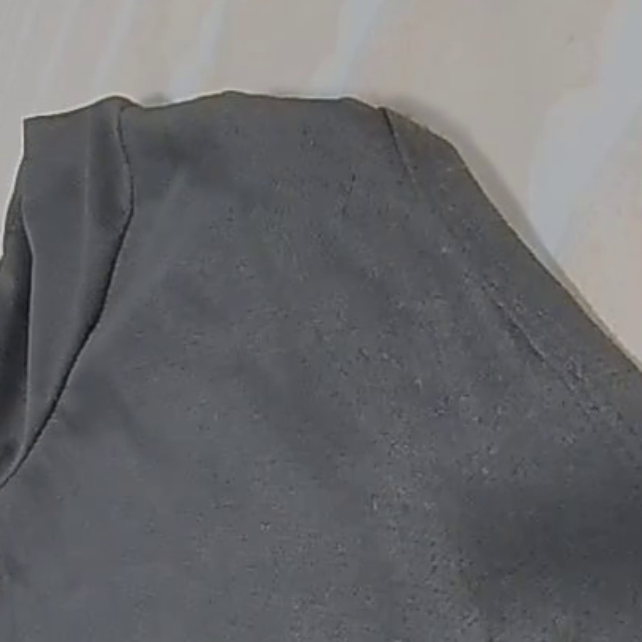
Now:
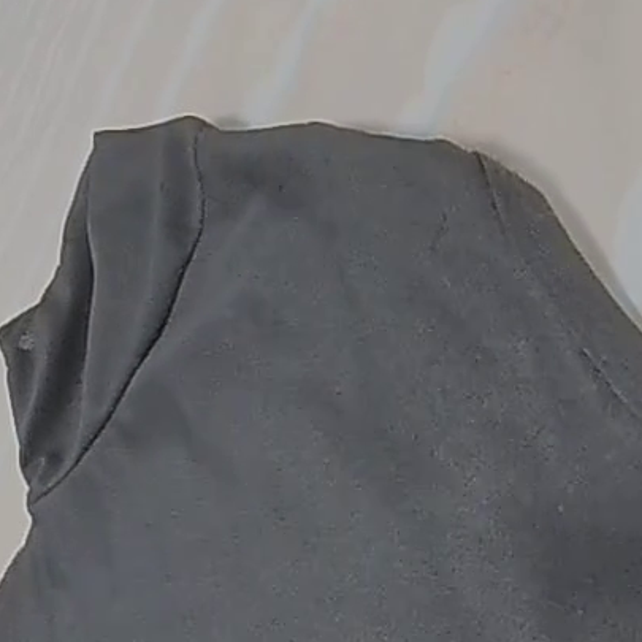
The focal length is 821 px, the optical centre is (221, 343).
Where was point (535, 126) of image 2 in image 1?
[446, 78]
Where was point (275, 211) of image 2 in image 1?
[197, 186]
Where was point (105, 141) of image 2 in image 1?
[36, 129]
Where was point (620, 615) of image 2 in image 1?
[550, 581]
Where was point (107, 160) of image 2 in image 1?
[39, 148]
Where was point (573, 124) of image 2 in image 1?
[483, 73]
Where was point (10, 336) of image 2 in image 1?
out of view
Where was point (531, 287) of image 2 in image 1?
[445, 244]
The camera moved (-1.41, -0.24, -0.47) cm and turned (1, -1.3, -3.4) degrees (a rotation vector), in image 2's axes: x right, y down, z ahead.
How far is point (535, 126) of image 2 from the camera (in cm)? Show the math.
In image 1: (446, 78)
Lens distortion: too large to triangulate
Depth ≈ 16.9 cm
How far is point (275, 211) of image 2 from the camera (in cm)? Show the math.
In image 1: (197, 186)
Lens distortion: small
Without the rotation = (197, 186) rotated by (-1, 1.3, 3.4) degrees = (225, 200)
Parallax in x = 225 - 275 = -50 px
Pixels from centre = 225 - 221 = 4 px
Depth = (focal length · move right - pixels from centre · move ahead) / parallax = (821 · (-1.41) - 4 · (-0.47)) / (-50) = (-1157.61 - (-1.88)) / (-50) = -1155.73 / (-50) = 23.1 cm
